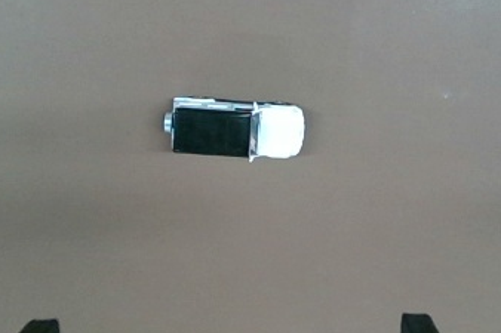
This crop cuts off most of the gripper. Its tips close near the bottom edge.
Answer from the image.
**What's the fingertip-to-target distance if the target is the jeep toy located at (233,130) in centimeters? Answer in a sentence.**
From the end effector fingertips to the jeep toy located at (233,130) it is 36.2 cm.

